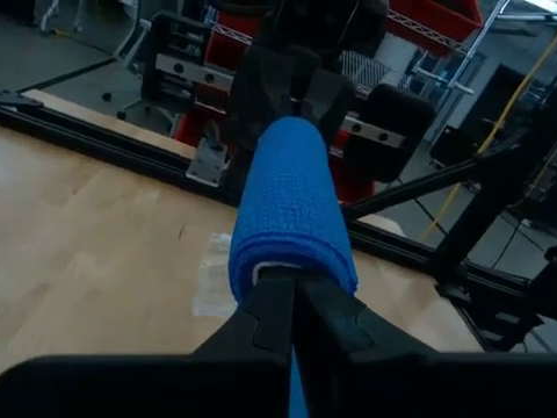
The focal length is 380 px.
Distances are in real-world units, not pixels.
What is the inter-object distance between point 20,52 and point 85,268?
3.59m

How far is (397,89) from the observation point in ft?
0.83

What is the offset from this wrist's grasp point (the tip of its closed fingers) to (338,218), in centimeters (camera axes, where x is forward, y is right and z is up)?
(0.9, 1.5, 1.7)

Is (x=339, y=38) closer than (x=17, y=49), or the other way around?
(x=339, y=38)

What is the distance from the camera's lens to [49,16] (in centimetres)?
383.5

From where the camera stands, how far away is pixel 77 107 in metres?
0.63

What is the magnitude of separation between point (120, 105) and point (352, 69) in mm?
1846

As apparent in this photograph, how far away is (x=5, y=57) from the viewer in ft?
9.16

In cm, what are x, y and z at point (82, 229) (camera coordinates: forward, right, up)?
(37.7, -20.3, -2.1)

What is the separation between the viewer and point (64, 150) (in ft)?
1.63

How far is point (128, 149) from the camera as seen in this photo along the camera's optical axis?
1.790 feet

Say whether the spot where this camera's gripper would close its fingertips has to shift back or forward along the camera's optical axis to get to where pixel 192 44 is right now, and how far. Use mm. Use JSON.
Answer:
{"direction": "forward", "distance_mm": 123}

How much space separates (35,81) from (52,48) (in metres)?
1.11

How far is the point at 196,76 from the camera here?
0.23 meters

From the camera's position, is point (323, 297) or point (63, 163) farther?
point (63, 163)

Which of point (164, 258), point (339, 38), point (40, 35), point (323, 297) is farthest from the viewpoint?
point (40, 35)

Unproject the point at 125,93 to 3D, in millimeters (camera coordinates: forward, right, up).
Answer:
(3194, -1331, 1005)

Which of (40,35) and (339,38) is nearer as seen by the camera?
(339,38)

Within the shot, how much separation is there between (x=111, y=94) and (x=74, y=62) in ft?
2.54

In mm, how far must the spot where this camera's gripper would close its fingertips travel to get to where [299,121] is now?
94

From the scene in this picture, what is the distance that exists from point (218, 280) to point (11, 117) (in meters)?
0.37

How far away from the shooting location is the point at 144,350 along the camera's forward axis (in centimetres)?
28.7

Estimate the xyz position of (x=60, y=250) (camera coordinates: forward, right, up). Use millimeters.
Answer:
(339, -205, -39)

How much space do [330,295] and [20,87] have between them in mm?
3060

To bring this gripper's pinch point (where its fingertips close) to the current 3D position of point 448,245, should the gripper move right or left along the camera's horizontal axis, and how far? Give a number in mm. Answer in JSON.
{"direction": "right", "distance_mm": 268}

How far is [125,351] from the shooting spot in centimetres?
28.0

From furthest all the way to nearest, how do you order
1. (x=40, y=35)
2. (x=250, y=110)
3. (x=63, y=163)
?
(x=40, y=35) > (x=63, y=163) > (x=250, y=110)
